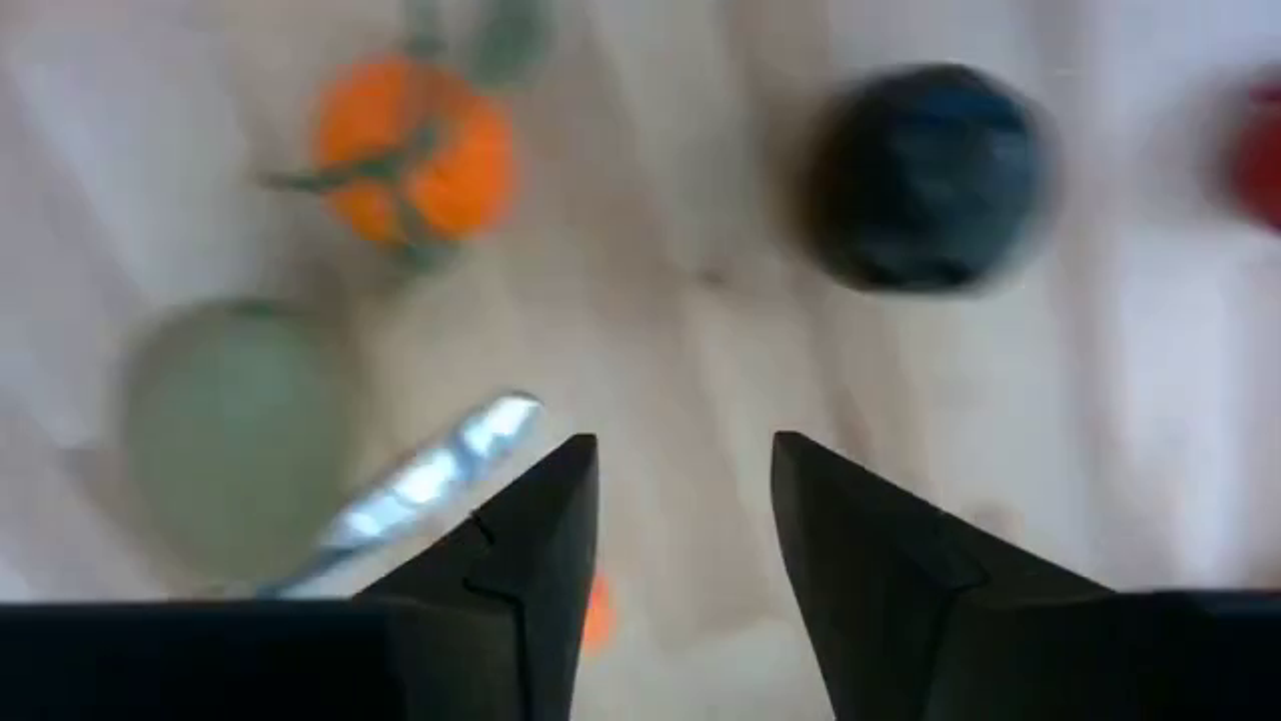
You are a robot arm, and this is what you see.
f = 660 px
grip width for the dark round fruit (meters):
0.05
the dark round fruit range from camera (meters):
0.14
